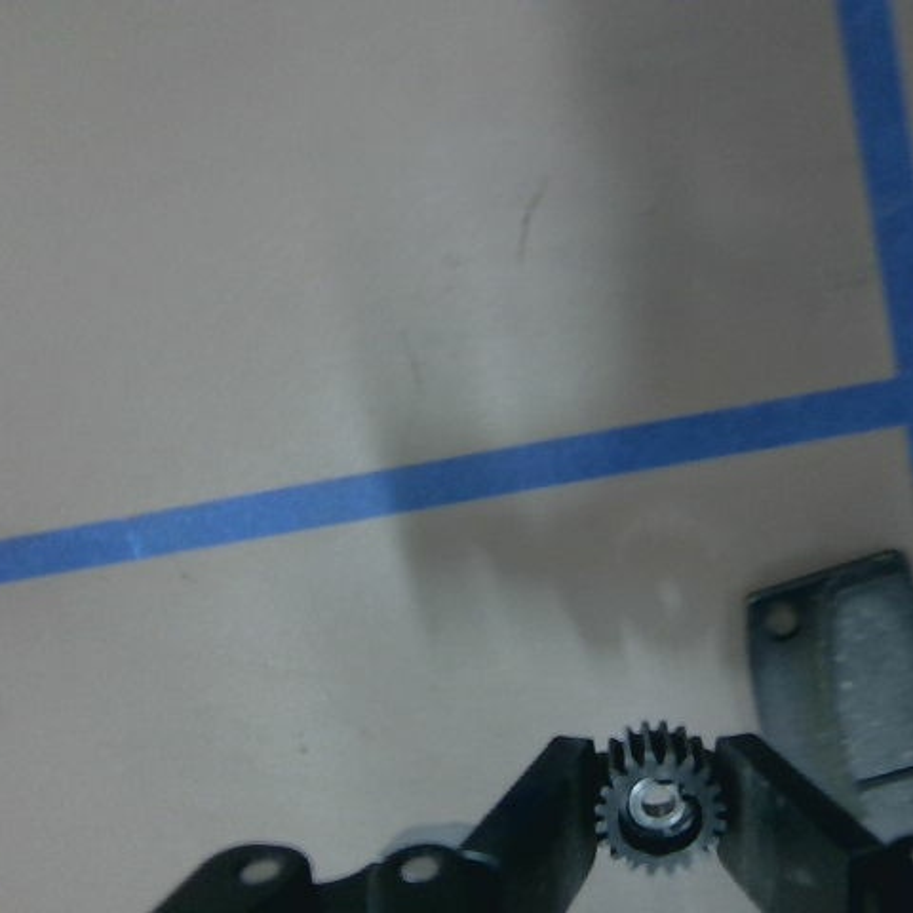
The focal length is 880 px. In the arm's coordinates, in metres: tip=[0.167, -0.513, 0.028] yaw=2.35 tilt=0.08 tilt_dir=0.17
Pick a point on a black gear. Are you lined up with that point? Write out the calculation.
Black gear: pixel (660, 759)
Going straight down, the gripper lands at: (648, 692)
Offset right in the picture ≈ 0.001 m
Offset up in the picture ≈ 0.012 m, after correcting for the viewing angle (in raw pixels, the point is below the landing spot)
Picture right, in the arm's axes = (cos(yaw), sin(yaw)) = (cos(2.35), sin(2.35)) = (-0.703, 0.711)
Picture up, in the arm's axes = (-sin(yaw), cos(yaw)) = (-0.711, -0.703)
Move = offset right × picture right + offset up × picture up = 0.001 × (-0.703, 0.711) + 0.012 × (-0.711, -0.703) = (-0.009, -0.008) m
Target = tip + move = (0.167, -0.513) + (-0.009, -0.008) = (0.158, -0.521) m
Distance to move = √((-0.009)² + (-0.008)²) = 0.012 m
Lined up (within 0.02 m)? 0.012 < 0.02, so yes
